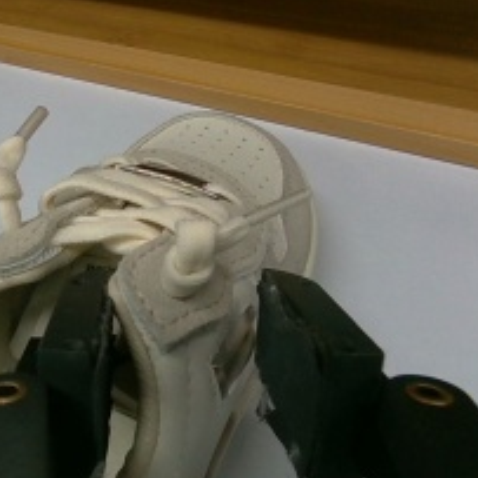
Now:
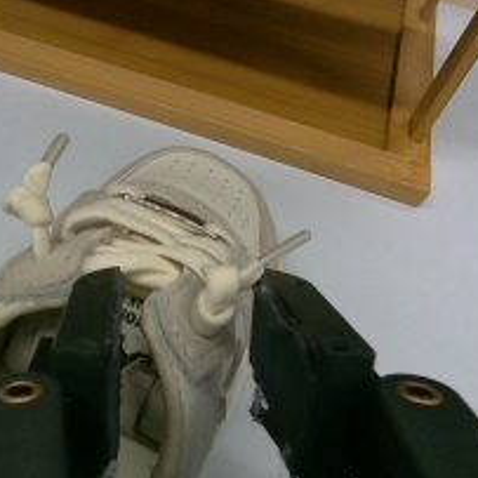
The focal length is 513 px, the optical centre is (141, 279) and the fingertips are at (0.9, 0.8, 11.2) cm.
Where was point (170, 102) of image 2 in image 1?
[376, 117]
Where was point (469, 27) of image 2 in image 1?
out of view
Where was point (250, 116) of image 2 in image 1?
out of view
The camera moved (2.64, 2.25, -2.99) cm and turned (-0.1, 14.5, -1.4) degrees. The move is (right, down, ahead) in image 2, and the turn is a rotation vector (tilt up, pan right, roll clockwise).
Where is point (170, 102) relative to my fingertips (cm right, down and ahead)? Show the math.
Match in image 1: (376, 117)
Lens distortion: small
Without the rotation = (376, 117) rotated by (0.1, -14.5, 1.4) degrees = (236, 132)
Disparity in x = 236 − 170 = 66 px
Pixels from centre = 236 − 141 = 95 px
Depth = (focal length × move right − pixels from centre × move ahead) / disparity = (513 × 2.64 − 95 × (-2.99)) / 66 = (1354.32 − (-284.05)) / 66 = 1638.37 / 66 = 24.8 cm
Right of the camera = (x − centre x) × depth / focal length = (170 − 141) × 24.8 / 513 = 1.4 cm
Down from the camera = (y − centre y) × depth / focal length = (102 − 279) × 24.8 / 513 = -8.6 cm
From the fingertips = (right, down, depth) − fingertips = (1.4, -8.6, 24.8) − (0.9, 0.8, 11.2) = (0.5, -9.4, 13.6) cm
Would closing now pinch that exact spot? no
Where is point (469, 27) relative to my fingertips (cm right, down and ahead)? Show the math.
Match in image 1: out of view, so can't triangulate
Estimated depth ≈ 20.7 cm
Right of the camera ≈ 13.4 cm
Down from the camera ≈ -10.3 cm
From the fingertips = (right, down, depth) − fingertips = (13.4, -10.3, 20.7) − (0.9, 0.8, 11.2) = (12.5, -11.1, 9.5) cm
Would closing now pinch that exact spot? no
